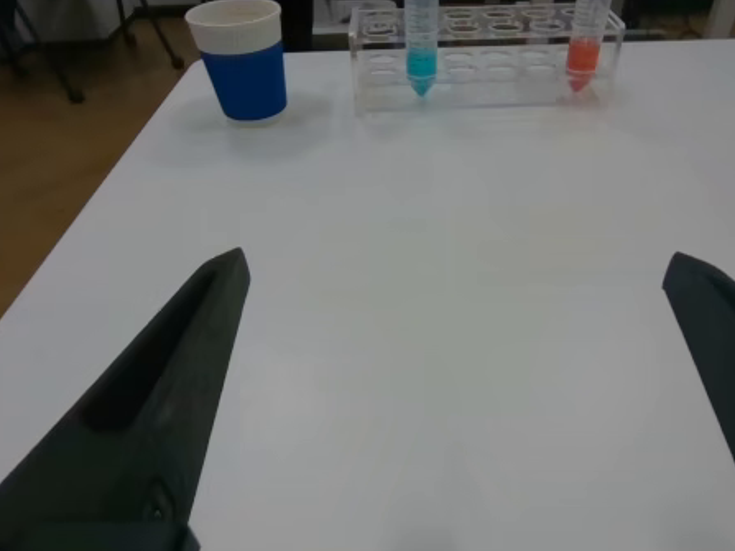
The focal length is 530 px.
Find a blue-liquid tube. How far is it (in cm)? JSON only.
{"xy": [421, 76], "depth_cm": 47.4}
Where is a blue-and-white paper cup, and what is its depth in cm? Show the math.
Position in the image: (235, 25)
Endpoints: (204, 62), (281, 58)
Apparent size = sqrt((281 - 204)**2 + (62 - 58)**2) = 77 px
Physical size ~ 6.3 cm
Depth = focal length * physical size / apparent size = 530 * 6.3 / 77 = 43.4 cm
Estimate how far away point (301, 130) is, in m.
0.474
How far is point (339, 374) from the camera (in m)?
0.280
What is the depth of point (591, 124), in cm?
47.2
